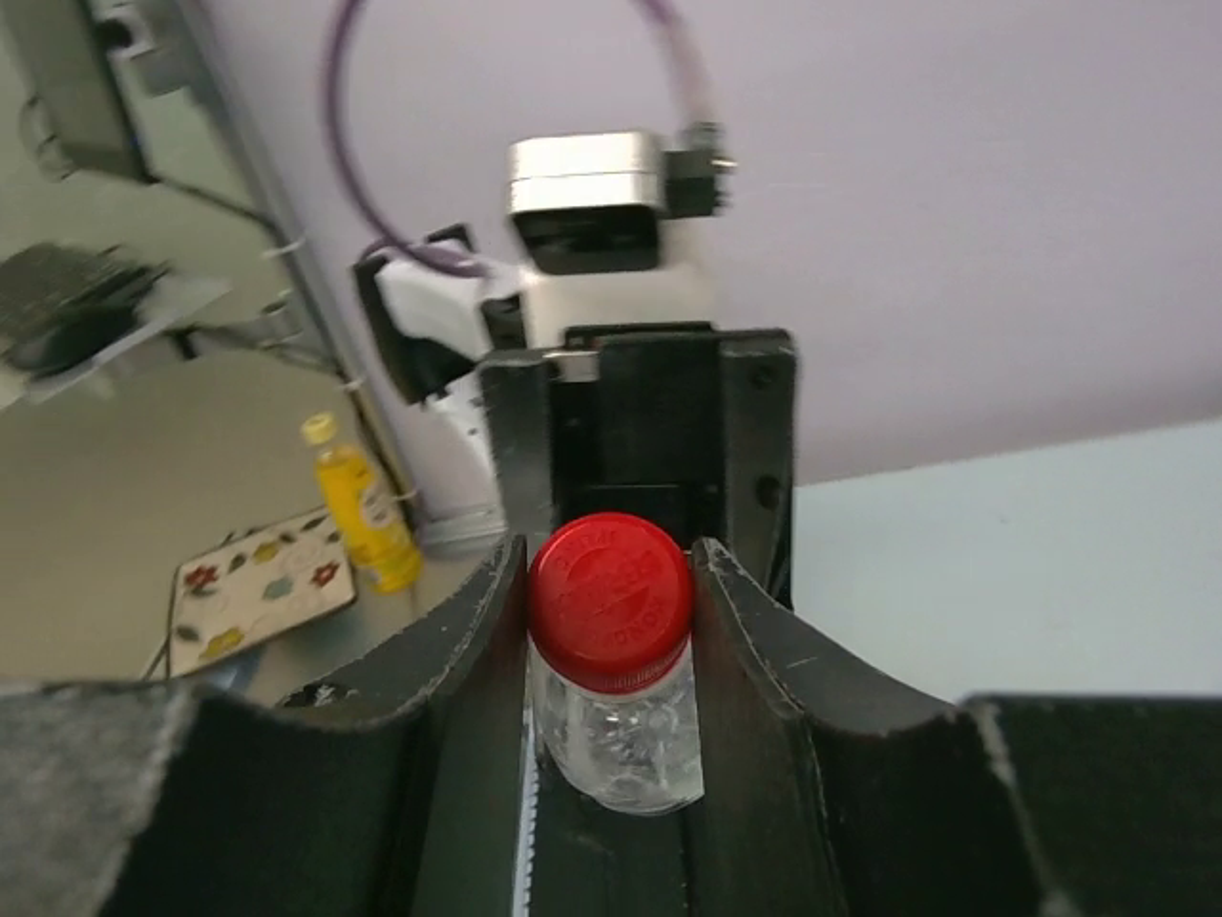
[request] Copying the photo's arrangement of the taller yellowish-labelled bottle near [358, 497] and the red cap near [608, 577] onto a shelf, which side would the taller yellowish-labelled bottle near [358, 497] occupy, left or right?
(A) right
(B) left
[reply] B
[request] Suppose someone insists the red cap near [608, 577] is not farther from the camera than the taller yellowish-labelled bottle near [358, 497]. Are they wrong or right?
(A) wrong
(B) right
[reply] B
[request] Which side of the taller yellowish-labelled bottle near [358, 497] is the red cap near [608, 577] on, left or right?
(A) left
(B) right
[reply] B
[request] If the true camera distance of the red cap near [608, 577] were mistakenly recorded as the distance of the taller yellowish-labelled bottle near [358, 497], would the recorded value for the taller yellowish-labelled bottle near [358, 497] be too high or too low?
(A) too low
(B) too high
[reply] A
